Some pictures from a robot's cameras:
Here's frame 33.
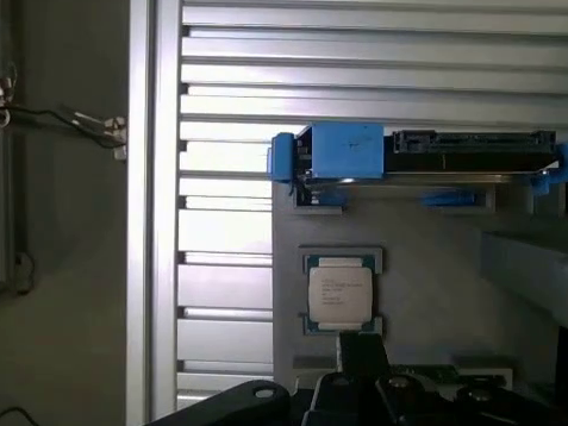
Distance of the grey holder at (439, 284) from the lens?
31.6 cm
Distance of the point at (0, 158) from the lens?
110.5 cm
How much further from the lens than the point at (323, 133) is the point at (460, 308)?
14.6 cm
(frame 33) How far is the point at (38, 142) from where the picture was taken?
119.3 cm
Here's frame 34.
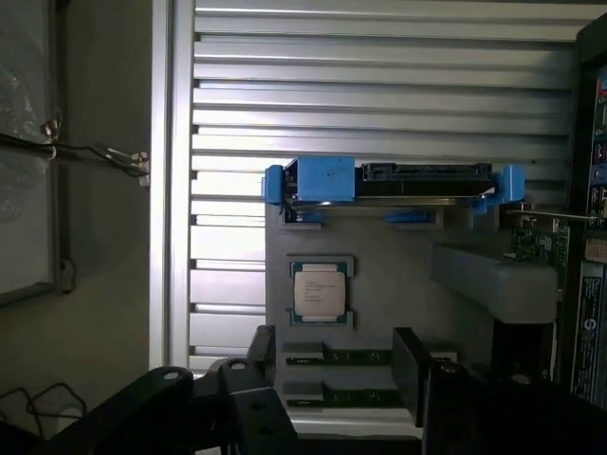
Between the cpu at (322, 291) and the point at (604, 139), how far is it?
25.3 cm
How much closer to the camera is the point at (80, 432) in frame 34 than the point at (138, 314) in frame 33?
26.9 cm
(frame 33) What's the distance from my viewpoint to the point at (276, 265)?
32.6 cm
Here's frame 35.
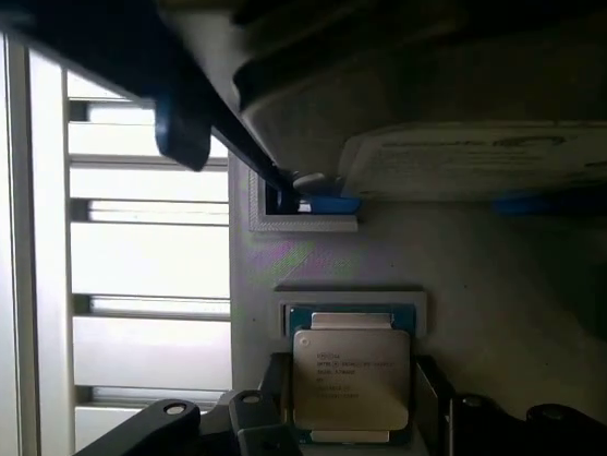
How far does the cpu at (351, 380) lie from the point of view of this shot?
13.9 cm
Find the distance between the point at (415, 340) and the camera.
16.5 cm
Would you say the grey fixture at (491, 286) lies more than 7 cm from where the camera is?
Yes
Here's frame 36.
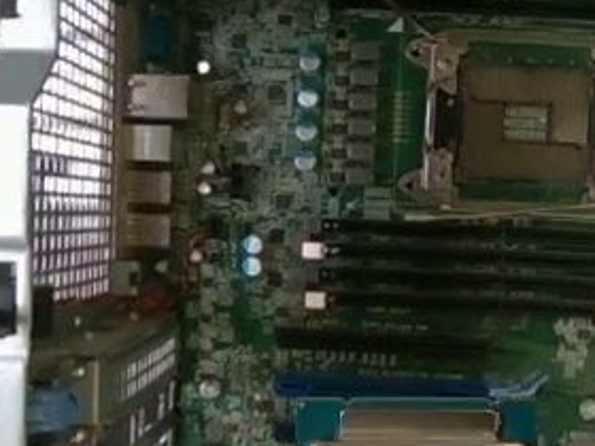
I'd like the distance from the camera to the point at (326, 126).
36.1 cm
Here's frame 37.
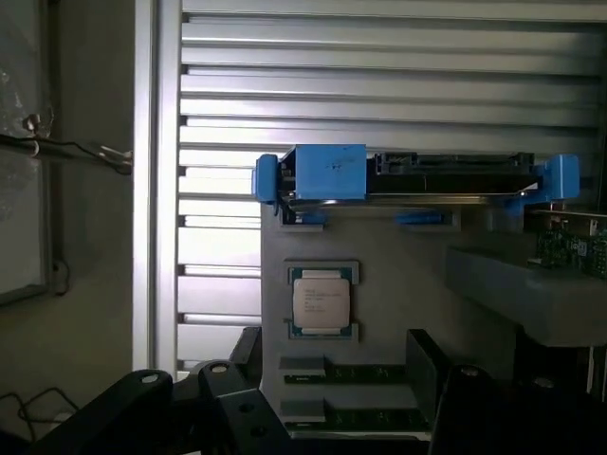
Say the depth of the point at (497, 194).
14.2 cm
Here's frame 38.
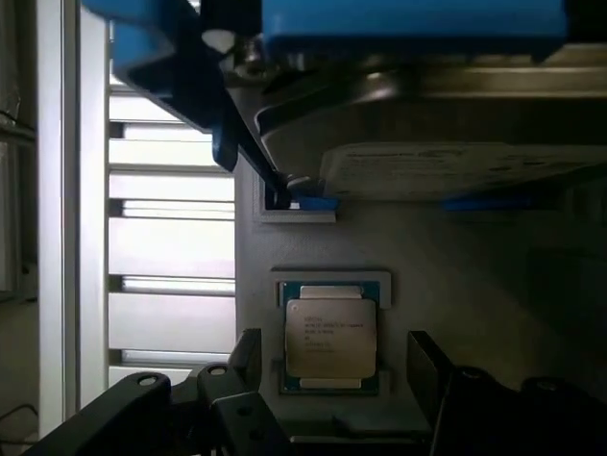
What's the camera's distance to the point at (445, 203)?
18.3 cm
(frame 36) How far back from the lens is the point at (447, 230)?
35.5 cm
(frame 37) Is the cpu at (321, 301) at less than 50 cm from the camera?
Yes
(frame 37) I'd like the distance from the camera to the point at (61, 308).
113.5 cm
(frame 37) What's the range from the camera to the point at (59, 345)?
114.3 cm
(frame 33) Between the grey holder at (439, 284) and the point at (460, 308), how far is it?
2.2 cm
